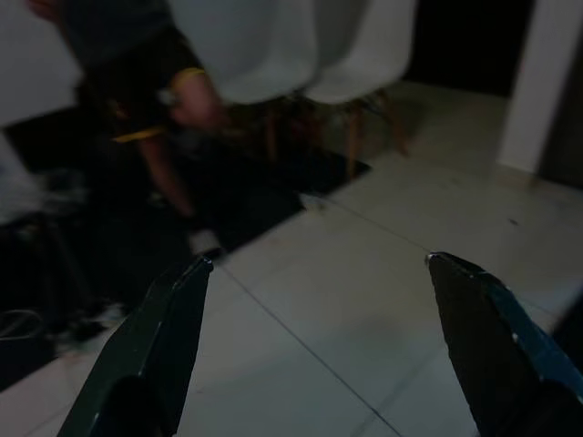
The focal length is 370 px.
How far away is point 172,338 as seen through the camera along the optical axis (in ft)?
0.24

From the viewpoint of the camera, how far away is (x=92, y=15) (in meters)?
0.96

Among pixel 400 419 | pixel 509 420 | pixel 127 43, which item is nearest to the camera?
pixel 509 420

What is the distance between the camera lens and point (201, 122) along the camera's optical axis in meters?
0.98

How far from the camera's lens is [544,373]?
0.07m

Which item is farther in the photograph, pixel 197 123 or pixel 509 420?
pixel 197 123

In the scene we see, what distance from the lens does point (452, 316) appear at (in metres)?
0.09

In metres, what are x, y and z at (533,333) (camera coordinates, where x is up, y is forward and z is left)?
(-0.022, 0.071, -0.046)

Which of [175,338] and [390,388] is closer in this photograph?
[175,338]

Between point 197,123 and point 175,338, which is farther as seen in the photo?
point 197,123

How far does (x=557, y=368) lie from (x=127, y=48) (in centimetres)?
116.0

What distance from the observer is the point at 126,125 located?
1078mm

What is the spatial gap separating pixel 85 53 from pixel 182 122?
296mm

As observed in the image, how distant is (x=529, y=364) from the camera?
0.07 meters

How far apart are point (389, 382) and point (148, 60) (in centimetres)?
104.8

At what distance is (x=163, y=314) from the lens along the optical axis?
0.251ft

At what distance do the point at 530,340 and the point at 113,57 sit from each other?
3.784ft

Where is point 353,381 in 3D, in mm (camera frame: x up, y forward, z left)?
(-411, 930, -144)

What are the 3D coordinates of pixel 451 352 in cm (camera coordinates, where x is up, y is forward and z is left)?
(-3.4, 9.3, -3.9)

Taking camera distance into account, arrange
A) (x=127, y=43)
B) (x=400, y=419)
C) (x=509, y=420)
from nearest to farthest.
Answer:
1. (x=509, y=420)
2. (x=400, y=419)
3. (x=127, y=43)

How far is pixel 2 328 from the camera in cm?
120.8

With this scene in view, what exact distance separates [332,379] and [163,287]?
949mm
